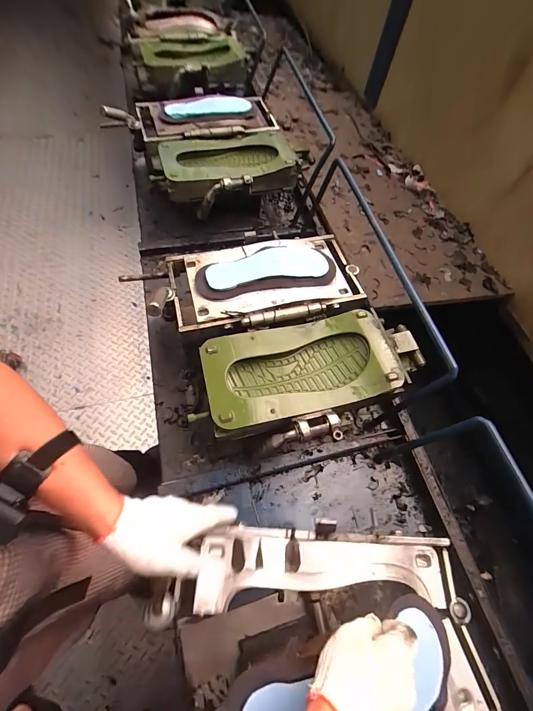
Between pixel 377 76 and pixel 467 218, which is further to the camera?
pixel 377 76

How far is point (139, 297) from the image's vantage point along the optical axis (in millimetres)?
1610

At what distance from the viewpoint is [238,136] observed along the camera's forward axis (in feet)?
2.965

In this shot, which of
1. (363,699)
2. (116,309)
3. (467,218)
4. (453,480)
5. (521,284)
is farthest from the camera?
(116,309)

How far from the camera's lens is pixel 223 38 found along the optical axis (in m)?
1.188

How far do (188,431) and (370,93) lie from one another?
179.9 centimetres

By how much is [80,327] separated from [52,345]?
0.475ft

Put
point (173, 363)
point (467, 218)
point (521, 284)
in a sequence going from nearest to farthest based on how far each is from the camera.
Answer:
point (173, 363), point (521, 284), point (467, 218)

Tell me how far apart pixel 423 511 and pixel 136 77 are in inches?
63.16

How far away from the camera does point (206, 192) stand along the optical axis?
0.785m

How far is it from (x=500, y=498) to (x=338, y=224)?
1222mm

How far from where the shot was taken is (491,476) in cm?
129.3

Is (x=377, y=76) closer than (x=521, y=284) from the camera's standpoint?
No

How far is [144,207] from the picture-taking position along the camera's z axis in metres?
0.950

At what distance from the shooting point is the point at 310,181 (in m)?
0.914

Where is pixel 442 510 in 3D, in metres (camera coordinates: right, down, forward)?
(0.347, 0.305, 0.639)

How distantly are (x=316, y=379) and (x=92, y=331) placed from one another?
4.202 feet

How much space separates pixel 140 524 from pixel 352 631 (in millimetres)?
256

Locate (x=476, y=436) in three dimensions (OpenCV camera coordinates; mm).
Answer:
(836, 322, 1293)

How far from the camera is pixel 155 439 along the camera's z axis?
129.5 cm

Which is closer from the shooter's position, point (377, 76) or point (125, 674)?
point (125, 674)

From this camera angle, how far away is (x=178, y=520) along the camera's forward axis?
383mm

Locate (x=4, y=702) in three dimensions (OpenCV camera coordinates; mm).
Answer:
(-355, 468, 438)
